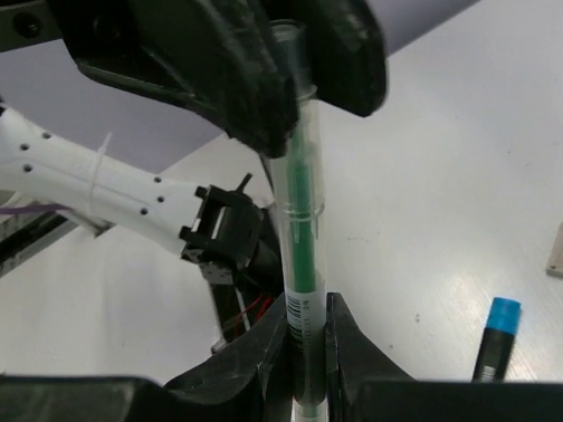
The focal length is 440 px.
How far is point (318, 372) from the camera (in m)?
0.126
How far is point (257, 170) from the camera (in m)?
0.649
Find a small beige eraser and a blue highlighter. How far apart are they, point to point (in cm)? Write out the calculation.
Small beige eraser: pixel (560, 266), depth: about 41.2 cm
Blue highlighter: pixel (501, 328), depth: about 40.3 cm
Offset across the image: about 8.3 cm
Depth offset = 41.2 - 40.3 = 0.9 cm
Distance = sqrt(offset across the image^2 + depth offset^2) = sqrt(8.3^2 + 0.9^2) = 8.3 cm
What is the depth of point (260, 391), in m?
0.079
